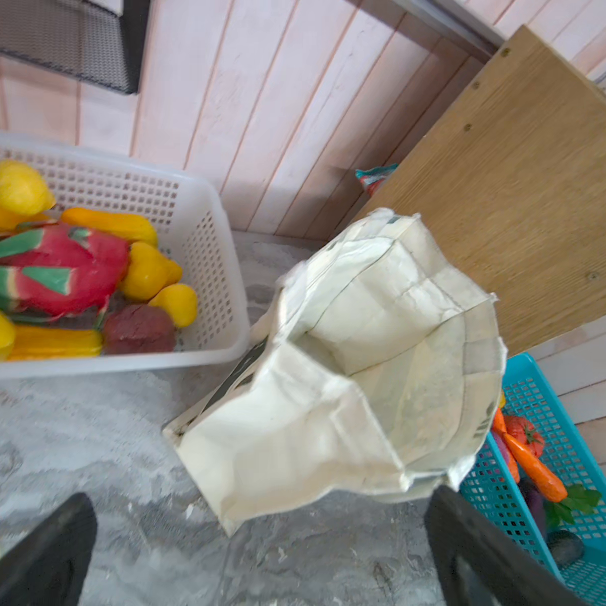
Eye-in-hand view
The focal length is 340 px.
lateral correction for the dragon fruit near (63,268)	Left
TCP to the dragon fruit near (63,268) along tool axis	26cm
